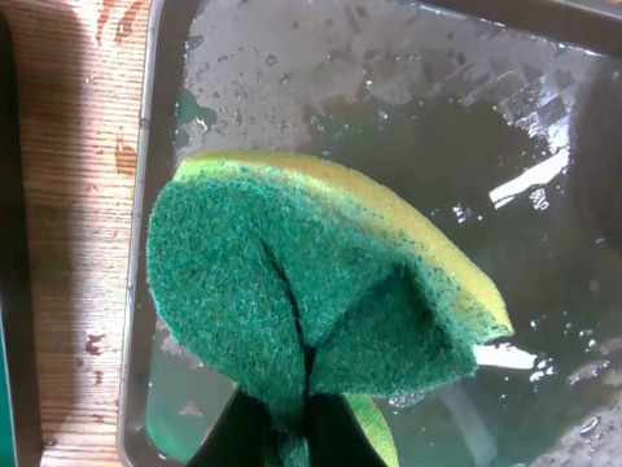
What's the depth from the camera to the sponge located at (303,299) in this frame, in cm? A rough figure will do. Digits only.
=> 8
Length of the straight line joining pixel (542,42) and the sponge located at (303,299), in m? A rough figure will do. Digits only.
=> 0.18
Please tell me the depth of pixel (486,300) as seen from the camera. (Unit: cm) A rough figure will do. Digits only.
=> 8
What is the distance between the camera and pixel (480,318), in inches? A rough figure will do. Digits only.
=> 3
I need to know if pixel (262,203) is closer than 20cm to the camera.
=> yes
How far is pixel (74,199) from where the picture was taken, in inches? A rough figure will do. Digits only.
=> 7
